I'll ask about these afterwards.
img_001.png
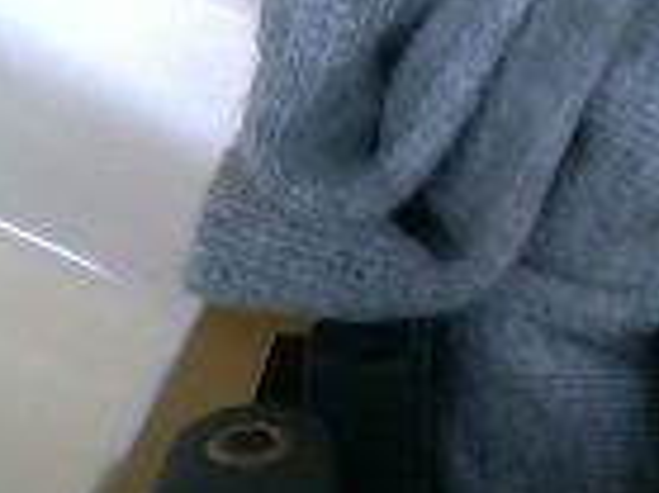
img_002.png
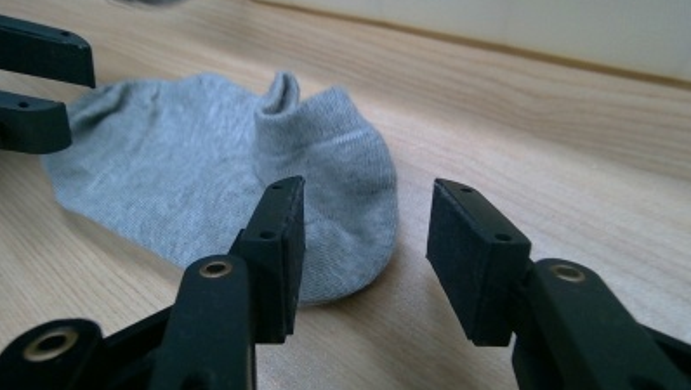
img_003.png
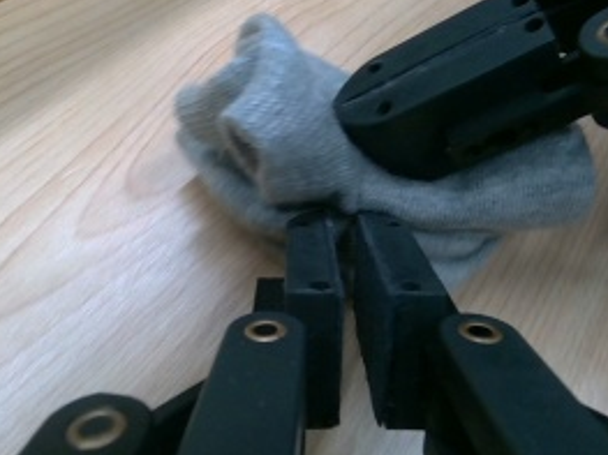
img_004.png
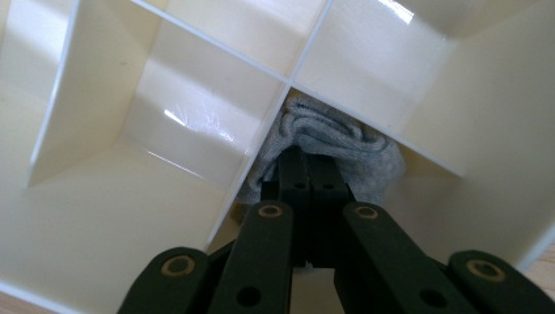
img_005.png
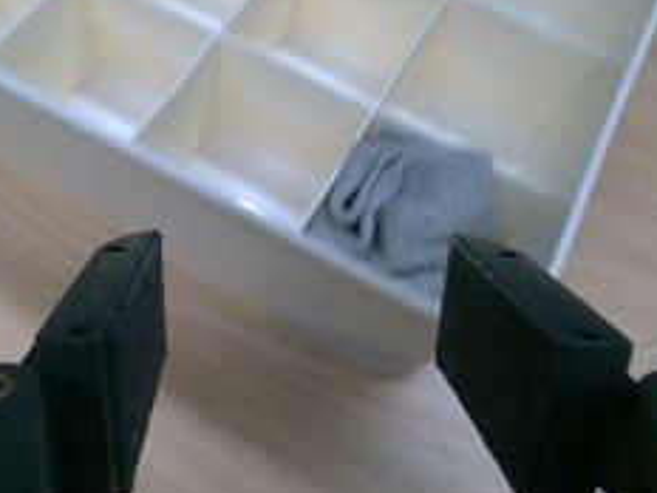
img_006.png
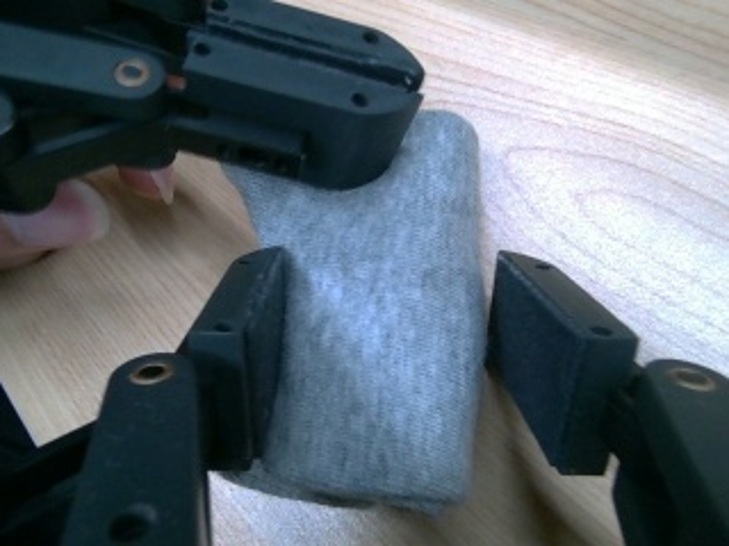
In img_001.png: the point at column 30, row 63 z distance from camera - 12.6 centimetres.
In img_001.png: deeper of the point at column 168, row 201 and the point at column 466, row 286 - The point at column 168, row 201.
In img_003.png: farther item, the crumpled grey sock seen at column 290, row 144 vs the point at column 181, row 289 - The point at column 181, row 289.
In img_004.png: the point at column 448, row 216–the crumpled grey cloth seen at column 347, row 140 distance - 3.7 centimetres.
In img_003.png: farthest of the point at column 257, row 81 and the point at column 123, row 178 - The point at column 123, row 178.
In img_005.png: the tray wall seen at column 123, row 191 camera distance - 17.2 centimetres.
